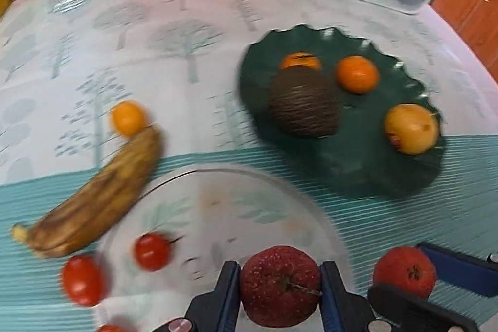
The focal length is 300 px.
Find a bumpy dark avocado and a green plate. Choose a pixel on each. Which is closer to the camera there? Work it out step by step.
Bumpy dark avocado: at (302, 96), depth ~ 23.8 cm
Green plate: at (356, 162), depth ~ 28.0 cm
Depths: 23.8 < 28.0
Closer: bumpy dark avocado
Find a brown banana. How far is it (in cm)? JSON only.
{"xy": [103, 200], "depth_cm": 18.7}
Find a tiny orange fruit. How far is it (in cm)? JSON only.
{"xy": [356, 74], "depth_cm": 29.8}
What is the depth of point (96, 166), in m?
0.226
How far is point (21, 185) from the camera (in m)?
0.200
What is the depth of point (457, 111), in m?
0.381
